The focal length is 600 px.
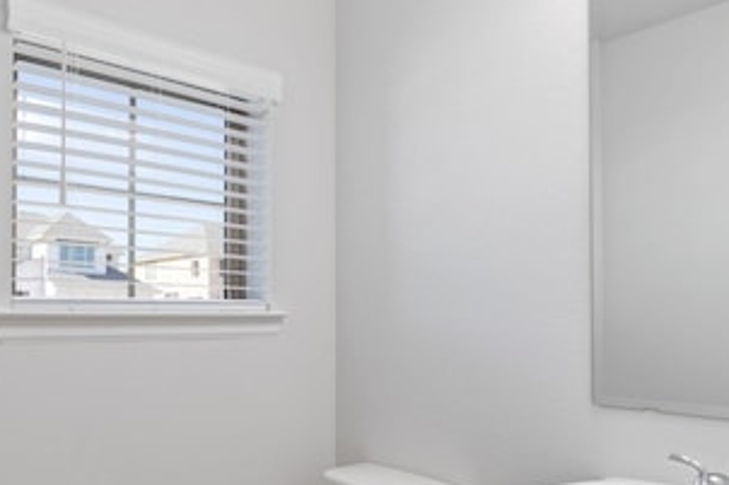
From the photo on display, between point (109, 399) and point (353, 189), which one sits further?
point (353, 189)

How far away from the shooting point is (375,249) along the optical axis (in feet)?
6.14

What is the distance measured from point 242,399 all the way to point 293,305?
0.34 meters

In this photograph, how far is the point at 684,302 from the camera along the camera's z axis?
125 centimetres

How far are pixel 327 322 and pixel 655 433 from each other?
3.44 ft

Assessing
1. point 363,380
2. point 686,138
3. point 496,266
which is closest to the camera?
point 686,138

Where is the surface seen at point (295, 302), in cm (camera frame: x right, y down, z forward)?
(-23, 21, 189)

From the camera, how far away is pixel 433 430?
162cm

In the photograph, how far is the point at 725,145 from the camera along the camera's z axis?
1.25m

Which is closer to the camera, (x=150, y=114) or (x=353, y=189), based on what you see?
(x=150, y=114)

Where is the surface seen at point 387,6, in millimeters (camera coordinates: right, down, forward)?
(60, -690, 1947)

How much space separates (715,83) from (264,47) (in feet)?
4.02

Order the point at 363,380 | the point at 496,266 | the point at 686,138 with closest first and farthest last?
the point at 686,138, the point at 496,266, the point at 363,380

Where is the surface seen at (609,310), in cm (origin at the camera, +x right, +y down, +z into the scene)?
(53, 16, 133)

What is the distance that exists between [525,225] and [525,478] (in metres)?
0.62

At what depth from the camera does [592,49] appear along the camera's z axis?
4.69 ft

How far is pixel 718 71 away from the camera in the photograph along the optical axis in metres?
1.28

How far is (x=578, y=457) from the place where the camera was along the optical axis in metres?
1.32

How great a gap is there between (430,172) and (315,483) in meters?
1.04

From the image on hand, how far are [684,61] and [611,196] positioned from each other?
0.95 ft

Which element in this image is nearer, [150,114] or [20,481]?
[20,481]

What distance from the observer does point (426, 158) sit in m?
1.75

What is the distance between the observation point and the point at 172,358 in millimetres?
1589
